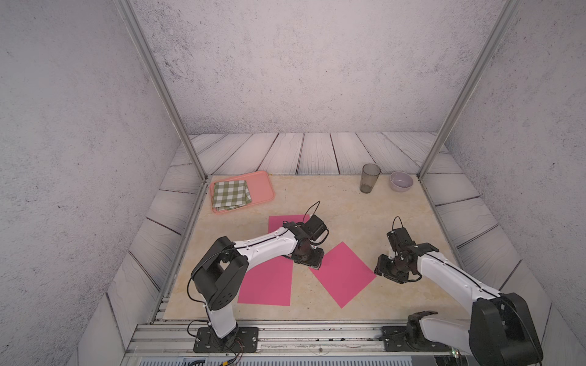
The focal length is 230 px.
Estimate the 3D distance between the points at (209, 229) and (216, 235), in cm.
5.4
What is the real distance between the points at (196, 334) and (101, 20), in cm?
97.9
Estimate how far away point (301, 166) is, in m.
1.242
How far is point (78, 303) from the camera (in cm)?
56.7
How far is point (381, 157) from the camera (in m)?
1.194
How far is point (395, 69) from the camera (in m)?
0.878
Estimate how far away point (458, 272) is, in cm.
51.9
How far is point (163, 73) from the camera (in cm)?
87.8
